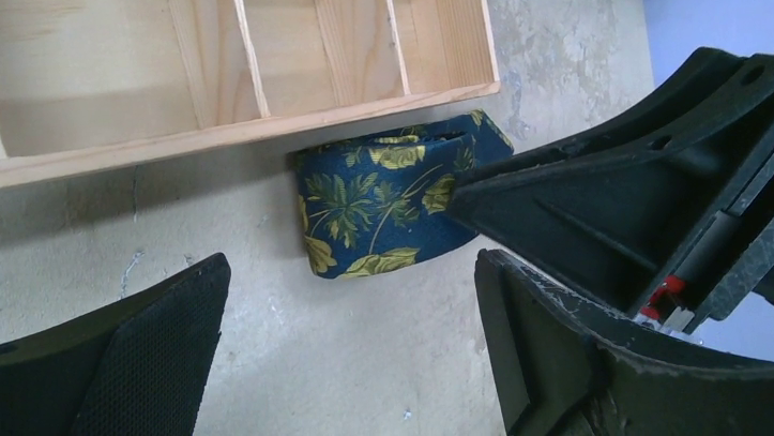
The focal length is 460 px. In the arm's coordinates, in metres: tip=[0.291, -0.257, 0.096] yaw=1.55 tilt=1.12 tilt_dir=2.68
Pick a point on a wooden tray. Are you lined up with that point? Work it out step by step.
Wooden tray: at (135, 42)
Going straight down, the gripper lands at: (243, 254)
Gap right in the image ≈ -0.052 m
Gap up in the image ≈ 0.085 m
Image right, in the arm's axes = (cos(yaw), sin(yaw)) = (cos(1.55), sin(1.55)) = (0.021, 1.000)
Image up, in the arm's axes = (-sin(yaw), cos(yaw)) = (-1.000, 0.021)
Move = gap right * image right + gap up * image up = -0.052 * (0.021, 1.000) + 0.085 * (-1.000, 0.021) = (-0.086, -0.050) m
New position = tip + move = (0.291, -0.257) + (-0.086, -0.050) = (0.205, -0.307) m
Length of the move = sqrt((-0.086)^2 + (-0.050)^2) = 0.099 m
Lined up (within 0.02 m)? 0.099 >= 0.02, so no
